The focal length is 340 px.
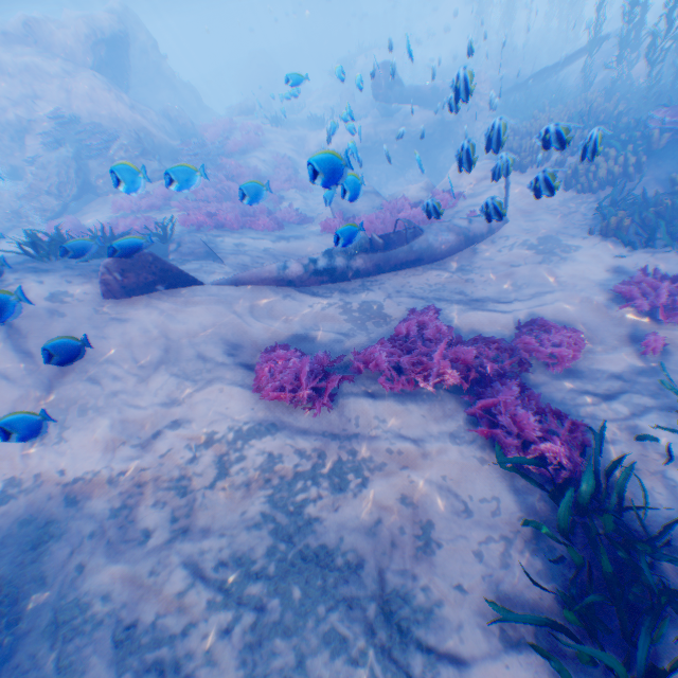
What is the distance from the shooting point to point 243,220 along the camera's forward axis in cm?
1227

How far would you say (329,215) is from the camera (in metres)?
14.0

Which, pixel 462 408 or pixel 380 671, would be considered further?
pixel 462 408

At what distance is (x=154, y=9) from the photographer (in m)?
43.4

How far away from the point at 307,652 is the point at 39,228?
17.6 m

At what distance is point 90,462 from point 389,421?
178 inches

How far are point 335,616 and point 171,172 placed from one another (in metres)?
6.37

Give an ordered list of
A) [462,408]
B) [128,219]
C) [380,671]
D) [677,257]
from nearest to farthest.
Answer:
1. [380,671]
2. [462,408]
3. [677,257]
4. [128,219]

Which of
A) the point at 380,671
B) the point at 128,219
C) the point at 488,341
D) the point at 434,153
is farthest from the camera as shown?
the point at 434,153

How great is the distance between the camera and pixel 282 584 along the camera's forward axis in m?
3.94

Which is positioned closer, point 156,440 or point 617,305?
point 156,440

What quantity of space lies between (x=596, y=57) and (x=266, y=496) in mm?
26642

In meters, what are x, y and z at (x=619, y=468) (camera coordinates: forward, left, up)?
(4.59, -3.79, -1.76)

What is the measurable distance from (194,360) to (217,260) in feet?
11.8

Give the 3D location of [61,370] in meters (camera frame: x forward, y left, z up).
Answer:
(5.91, 4.83, -0.54)

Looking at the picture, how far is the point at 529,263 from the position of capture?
8.41 metres

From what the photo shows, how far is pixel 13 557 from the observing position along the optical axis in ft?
13.9

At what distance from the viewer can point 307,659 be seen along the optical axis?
350 centimetres

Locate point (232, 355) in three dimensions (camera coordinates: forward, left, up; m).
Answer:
(6.17, 1.94, -0.30)

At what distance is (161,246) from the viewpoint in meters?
9.93

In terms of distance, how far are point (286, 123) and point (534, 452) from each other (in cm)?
2657

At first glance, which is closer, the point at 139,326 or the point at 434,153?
the point at 139,326

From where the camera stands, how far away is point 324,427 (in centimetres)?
532
